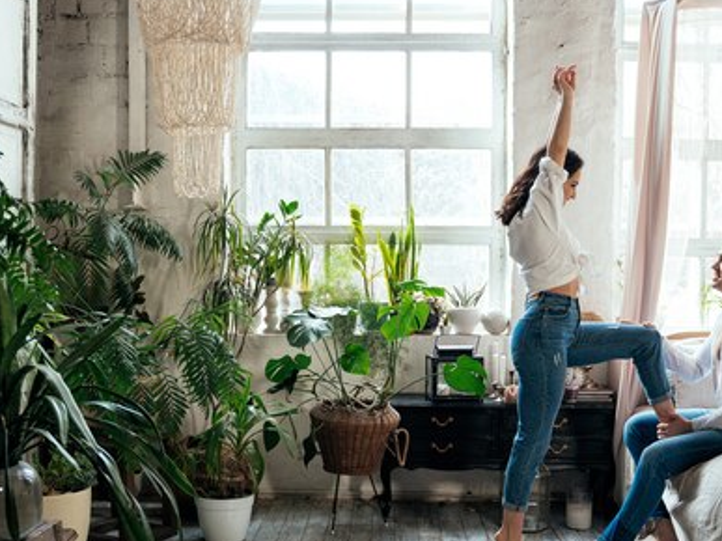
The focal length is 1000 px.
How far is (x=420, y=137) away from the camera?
18.5 ft

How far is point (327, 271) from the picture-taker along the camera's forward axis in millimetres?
5472

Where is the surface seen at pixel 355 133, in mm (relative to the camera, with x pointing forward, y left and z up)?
(5648, 32, 764)

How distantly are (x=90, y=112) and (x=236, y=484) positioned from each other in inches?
87.3

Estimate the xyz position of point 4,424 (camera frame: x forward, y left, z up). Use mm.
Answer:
(2418, 869, -375)

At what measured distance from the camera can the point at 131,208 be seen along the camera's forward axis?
5.24 meters

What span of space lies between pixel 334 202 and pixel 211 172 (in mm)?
1443

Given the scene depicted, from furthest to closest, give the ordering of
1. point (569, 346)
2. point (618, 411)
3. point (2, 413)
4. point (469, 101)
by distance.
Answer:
point (469, 101) > point (618, 411) > point (569, 346) > point (2, 413)

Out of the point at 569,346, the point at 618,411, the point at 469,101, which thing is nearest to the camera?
the point at 569,346

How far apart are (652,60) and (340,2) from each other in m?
1.90

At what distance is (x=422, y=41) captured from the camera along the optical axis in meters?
5.67

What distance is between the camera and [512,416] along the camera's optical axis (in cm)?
490

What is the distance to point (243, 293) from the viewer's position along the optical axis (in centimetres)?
523

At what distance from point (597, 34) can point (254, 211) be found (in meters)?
2.07

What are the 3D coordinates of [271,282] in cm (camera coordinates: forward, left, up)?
(528, 47, -6)

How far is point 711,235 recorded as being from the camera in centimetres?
434

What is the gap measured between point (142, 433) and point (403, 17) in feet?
11.5

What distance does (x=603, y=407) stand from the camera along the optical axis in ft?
15.9

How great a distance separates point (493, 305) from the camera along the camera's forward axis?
564cm

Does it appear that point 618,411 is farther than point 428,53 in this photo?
No

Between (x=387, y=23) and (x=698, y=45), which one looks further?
(x=387, y=23)

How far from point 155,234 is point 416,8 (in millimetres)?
1982
